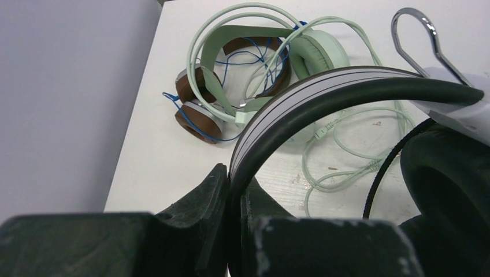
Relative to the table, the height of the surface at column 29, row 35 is 19.0 cm.
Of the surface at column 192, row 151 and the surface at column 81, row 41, the surface at column 81, row 41 is higher.
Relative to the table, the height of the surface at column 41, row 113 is 13.8 cm.
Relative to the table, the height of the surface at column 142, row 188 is 0.0 cm.
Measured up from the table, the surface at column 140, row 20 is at 2.0 cm.
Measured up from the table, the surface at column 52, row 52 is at 15.5 cm.
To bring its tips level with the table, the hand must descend 24.0 cm.
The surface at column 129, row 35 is 3.5 cm above the table.
